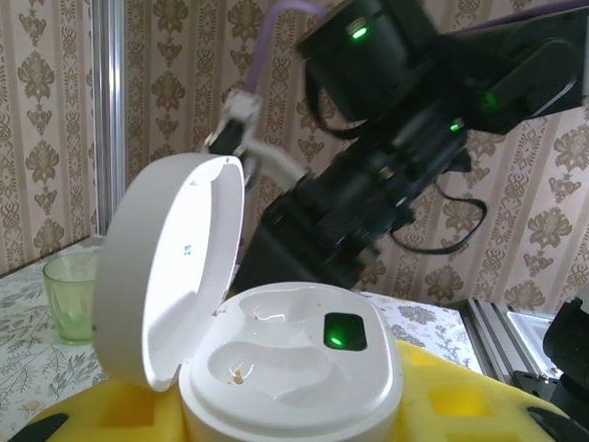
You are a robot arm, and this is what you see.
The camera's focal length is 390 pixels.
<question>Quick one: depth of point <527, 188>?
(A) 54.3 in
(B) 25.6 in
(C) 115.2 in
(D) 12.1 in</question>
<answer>(B)</answer>
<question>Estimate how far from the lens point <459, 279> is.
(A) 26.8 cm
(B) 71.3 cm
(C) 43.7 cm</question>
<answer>(B)</answer>
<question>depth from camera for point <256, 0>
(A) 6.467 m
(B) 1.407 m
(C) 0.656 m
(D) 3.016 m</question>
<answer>(C)</answer>
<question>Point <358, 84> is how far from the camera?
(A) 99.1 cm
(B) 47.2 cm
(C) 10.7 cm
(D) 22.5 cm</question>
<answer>(D)</answer>
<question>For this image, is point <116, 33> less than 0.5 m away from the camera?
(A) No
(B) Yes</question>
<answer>(A)</answer>
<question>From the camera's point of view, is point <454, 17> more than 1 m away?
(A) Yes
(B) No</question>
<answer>(B)</answer>
